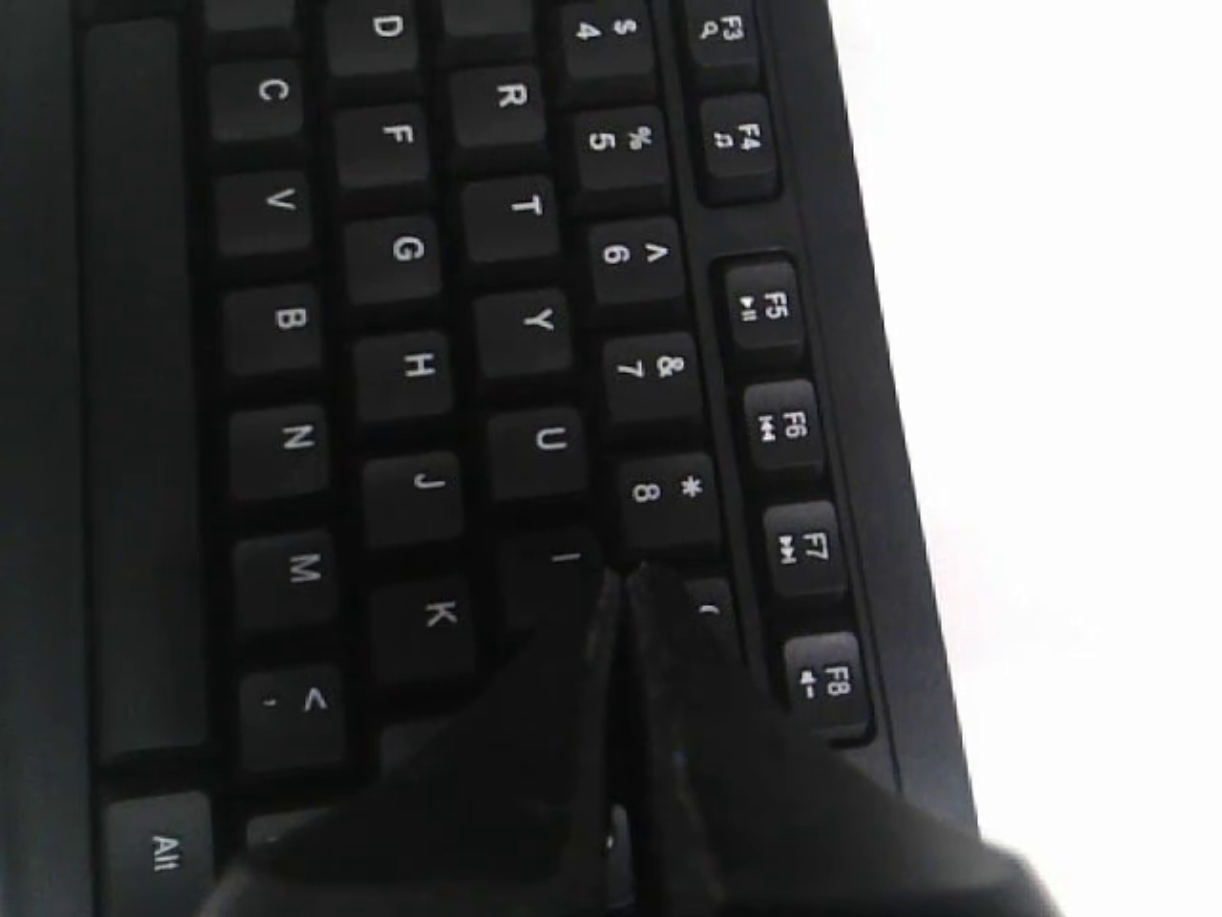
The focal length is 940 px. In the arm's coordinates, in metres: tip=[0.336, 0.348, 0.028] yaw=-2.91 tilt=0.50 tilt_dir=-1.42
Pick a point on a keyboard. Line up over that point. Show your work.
Keyboard: pixel (411, 362)
Where the gripper would land: (612, 667)
Gap right in the picture ≈ -0.032 m
Gap up in the picture ≈ 0.044 m
Picture right, in the arm's axes = (cos(yaw), sin(yaw)) = (cos(-2.91), sin(-2.91)) = (-0.973, -0.230)
Picture up, in the arm's axes = (-sin(yaw), cos(yaw)) = (0.230, -0.973)
Move = gap right * picture right + gap up * picture up = -0.032 * (-0.973, -0.230) + 0.044 * (0.230, -0.973) = (0.041, -0.035) m
Target = tip + move = (0.336, 0.348) + (0.041, -0.035) = (0.377, 0.313) m
Distance to move = sqrt(0.041^2 + (-0.035)^2) = 0.054 m
Already lined up (within 0.02 m)? 0.054 >= 0.02, so no
